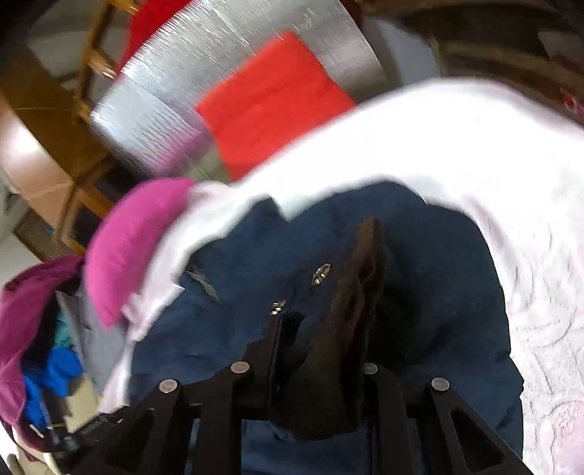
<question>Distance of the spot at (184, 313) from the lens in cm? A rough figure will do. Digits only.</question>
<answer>29</answer>
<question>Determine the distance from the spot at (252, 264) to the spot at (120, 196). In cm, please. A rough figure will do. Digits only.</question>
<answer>86</answer>
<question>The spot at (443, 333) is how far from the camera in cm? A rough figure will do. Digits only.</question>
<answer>9</answer>
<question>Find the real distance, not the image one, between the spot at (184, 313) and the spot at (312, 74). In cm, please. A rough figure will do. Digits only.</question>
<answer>61</answer>
